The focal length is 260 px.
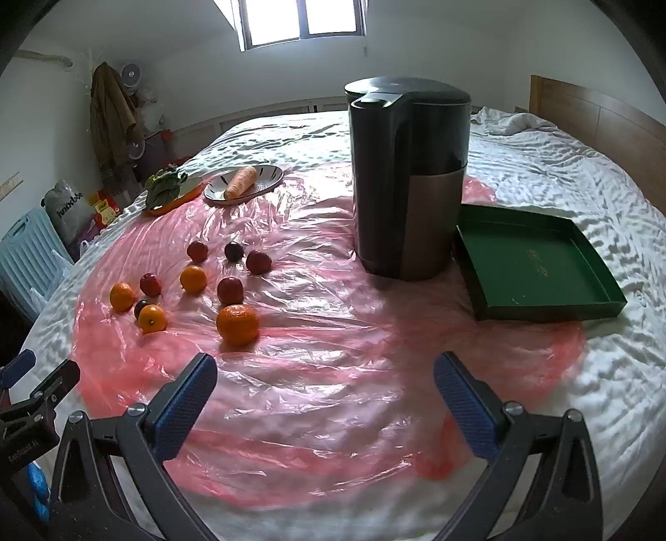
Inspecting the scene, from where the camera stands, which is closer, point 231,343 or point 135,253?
point 231,343

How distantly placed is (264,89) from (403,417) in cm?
215.9

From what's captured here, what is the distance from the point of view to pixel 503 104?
4.487ft

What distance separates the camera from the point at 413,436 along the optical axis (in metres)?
0.154

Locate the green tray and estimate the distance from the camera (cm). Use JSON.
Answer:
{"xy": [537, 266], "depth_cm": 29.1}

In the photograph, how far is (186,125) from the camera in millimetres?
1707

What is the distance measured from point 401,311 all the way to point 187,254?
335 mm

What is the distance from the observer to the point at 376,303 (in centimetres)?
27.2

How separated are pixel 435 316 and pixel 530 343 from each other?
0.117 meters

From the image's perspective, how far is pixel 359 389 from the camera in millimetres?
190

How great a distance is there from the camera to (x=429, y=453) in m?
0.142

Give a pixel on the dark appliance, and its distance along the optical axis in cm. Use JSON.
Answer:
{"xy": [410, 179], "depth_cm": 21.6}

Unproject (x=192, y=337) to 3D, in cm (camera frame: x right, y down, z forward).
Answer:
(-14.5, 6.4, 24.6)

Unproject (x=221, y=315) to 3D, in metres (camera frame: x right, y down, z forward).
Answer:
(-0.106, 0.037, 0.243)

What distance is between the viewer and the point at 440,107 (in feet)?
0.530

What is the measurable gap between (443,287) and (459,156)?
157mm

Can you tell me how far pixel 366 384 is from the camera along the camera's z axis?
19.3 cm

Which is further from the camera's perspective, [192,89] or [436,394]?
[192,89]

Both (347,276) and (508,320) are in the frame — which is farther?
(347,276)
